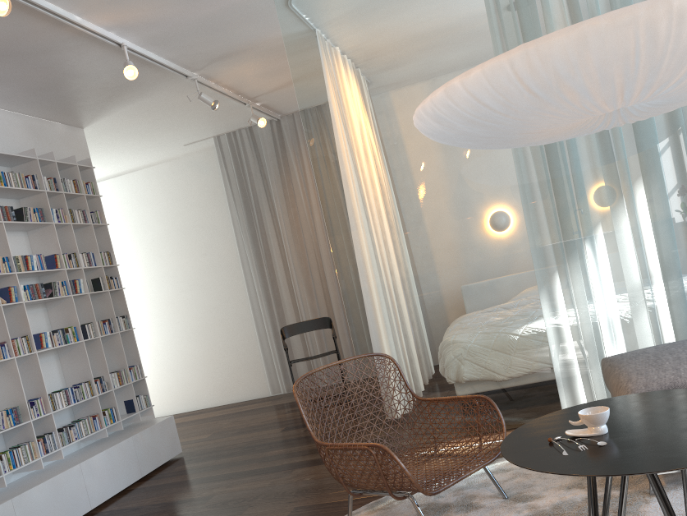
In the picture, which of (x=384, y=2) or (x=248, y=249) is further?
(x=248, y=249)

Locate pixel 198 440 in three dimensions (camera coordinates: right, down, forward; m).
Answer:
(-1.26, 1.58, 6.14)

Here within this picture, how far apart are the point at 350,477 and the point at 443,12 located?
2525 mm

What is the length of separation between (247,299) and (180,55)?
3398 millimetres

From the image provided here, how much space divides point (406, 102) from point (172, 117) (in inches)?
119

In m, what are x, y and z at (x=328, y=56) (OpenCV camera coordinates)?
(-0.08, -1.13, 4.20)

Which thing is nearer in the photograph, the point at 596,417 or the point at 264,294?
the point at 596,417

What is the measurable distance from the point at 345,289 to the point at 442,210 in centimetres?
71

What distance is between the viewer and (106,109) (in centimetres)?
578

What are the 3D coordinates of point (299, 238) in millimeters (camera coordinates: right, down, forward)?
(-438, -189, 7336)

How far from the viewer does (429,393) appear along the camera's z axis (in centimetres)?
412

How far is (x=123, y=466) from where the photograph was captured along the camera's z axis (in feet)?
16.0

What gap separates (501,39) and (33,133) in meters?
3.49

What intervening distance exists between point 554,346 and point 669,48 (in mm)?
2124

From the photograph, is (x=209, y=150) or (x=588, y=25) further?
(x=209, y=150)

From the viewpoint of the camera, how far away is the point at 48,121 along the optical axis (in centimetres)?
569

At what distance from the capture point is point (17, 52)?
430cm

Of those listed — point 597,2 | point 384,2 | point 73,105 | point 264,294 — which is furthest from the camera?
point 264,294

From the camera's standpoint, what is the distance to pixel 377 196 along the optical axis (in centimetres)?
416

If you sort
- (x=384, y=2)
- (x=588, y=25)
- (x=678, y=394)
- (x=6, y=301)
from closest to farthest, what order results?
(x=588, y=25), (x=678, y=394), (x=384, y=2), (x=6, y=301)

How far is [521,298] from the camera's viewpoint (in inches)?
157

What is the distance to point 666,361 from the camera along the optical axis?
3.11 m

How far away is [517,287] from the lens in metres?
3.99
